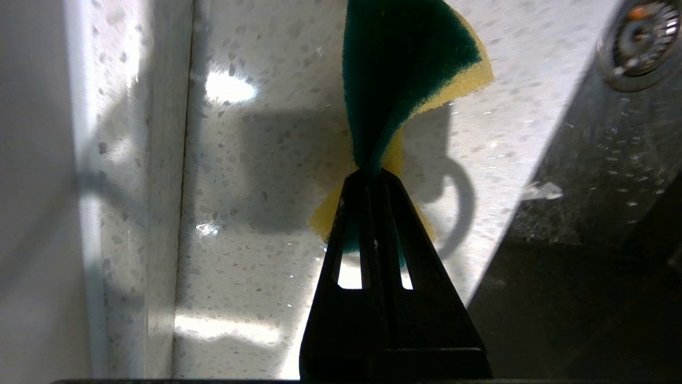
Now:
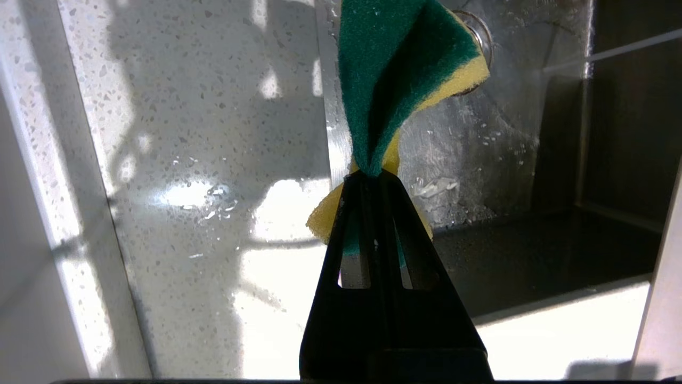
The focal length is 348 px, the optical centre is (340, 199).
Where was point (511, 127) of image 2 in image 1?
[656, 151]
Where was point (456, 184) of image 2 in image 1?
[559, 196]
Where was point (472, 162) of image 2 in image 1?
[590, 177]
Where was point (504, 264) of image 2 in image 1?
[593, 314]
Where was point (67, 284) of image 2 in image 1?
[96, 234]
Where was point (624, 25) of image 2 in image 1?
out of view
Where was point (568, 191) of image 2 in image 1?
[668, 244]
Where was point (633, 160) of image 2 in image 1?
out of view
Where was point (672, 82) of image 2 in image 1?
out of view
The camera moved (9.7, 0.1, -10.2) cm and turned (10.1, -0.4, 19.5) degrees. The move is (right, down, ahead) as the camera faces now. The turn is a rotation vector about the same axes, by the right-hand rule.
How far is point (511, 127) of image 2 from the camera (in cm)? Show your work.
Match in image 1: (656, 151)
Lens distortion: small
With the camera's turn undone = (656, 151) rotated by (-10.1, 0.4, -19.5) degrees = (626, 111)
Shift in x = 626 - 511 = 115 px
Pixels from centre = 626 - 340 = 286 px
Depth = (focal length · move right - pixels from centre · move ahead) / shift = (348 · 9.7 - 286 · (-10.2)) / 115 = (3375.6 - (-2917.2)) / 115 = 6292.8 / 115 = 54.7 cm
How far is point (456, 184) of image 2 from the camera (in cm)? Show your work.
Match in image 1: (559, 196)
Lens distortion: small
With the camera's turn undone = (559, 196) rotated by (-10.1, 0.4, -19.5) degrees = (558, 183)
Shift in x = 558 - 456 = 102 px
Pixels from centre = 558 - 340 = 218 px
Depth = (focal length · move right - pixels from centre · move ahead) / shift = (348 · 9.7 - 218 · (-10.2)) / 102 = (3375.6 - (-2223.6)) / 102 = 5599.2 / 102 = 54.9 cm
